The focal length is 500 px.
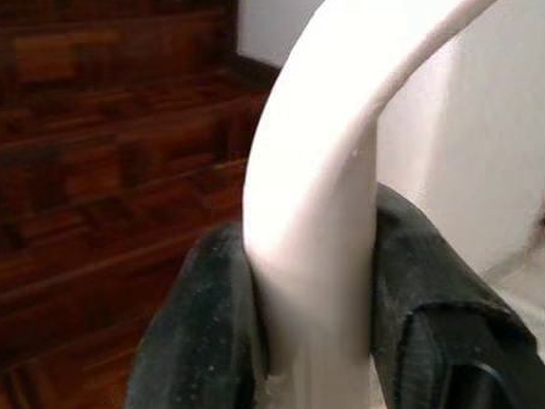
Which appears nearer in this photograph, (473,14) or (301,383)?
(473,14)

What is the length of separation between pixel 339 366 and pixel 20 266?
879 mm

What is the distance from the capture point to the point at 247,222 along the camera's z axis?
2.92 inches

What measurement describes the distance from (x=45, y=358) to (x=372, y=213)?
0.917 metres

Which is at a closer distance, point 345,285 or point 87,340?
point 345,285

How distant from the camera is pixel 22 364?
0.828m

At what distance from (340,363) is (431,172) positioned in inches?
35.03

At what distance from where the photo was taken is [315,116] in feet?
0.208

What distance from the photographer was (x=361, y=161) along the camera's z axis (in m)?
0.064

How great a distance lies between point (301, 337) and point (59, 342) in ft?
2.953

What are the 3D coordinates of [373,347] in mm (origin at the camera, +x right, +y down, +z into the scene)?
(17, 24, 81)

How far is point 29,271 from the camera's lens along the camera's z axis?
82.2 centimetres

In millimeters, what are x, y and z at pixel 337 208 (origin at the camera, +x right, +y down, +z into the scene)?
(9, 1, 66)

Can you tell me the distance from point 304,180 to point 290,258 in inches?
0.46

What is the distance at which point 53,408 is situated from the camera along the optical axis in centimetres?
78.2

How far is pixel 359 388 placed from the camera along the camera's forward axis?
0.285 feet

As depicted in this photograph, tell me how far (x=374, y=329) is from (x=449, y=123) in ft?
2.861

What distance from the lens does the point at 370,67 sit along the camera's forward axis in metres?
0.061

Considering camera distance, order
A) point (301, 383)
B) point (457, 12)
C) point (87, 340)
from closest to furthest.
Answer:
1. point (457, 12)
2. point (301, 383)
3. point (87, 340)

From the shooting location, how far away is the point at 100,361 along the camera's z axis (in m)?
0.846

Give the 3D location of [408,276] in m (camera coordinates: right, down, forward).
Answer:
(0.018, 0.010, 0.067)

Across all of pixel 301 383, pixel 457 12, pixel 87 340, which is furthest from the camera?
pixel 87 340
